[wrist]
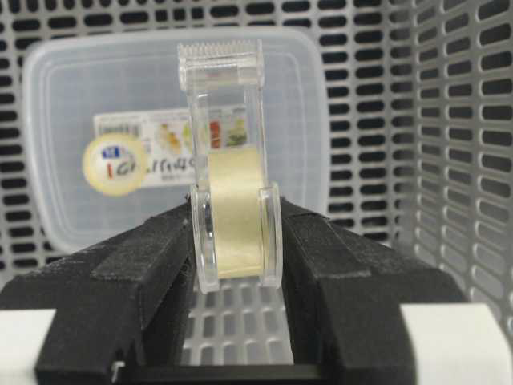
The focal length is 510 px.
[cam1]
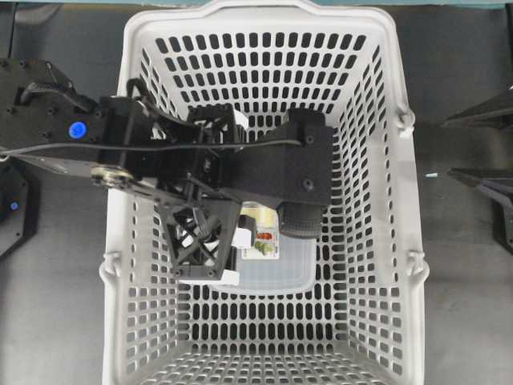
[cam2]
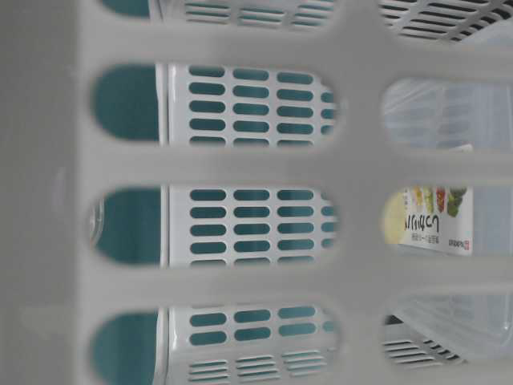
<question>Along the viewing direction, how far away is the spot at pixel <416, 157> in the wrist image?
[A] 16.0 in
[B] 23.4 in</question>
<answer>[A]</answer>
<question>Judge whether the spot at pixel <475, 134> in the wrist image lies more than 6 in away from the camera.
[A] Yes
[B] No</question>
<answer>[A]</answer>
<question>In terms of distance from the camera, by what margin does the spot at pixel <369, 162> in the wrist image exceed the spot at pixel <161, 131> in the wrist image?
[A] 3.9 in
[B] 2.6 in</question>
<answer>[B]</answer>
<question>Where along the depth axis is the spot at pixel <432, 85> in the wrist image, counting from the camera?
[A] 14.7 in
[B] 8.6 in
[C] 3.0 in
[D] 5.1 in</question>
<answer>[A]</answer>
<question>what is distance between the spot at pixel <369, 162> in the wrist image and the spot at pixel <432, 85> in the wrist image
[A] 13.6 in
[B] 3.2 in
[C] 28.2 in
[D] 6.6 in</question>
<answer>[B]</answer>
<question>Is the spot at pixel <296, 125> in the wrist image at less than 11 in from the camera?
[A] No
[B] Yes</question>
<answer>[A]</answer>
